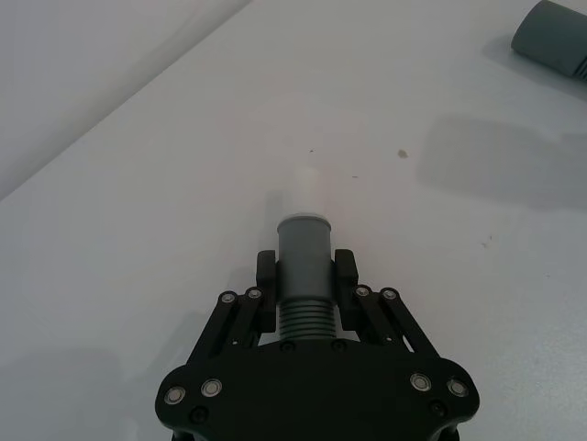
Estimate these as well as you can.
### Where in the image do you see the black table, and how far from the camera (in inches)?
I don't see any black table in this image.

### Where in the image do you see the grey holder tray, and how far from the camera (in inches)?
I can't spot any grey holder tray.

### please estimate depth for the spot at pixel (355, 148)
Answer in a sentence.
That's 7.8 inches.

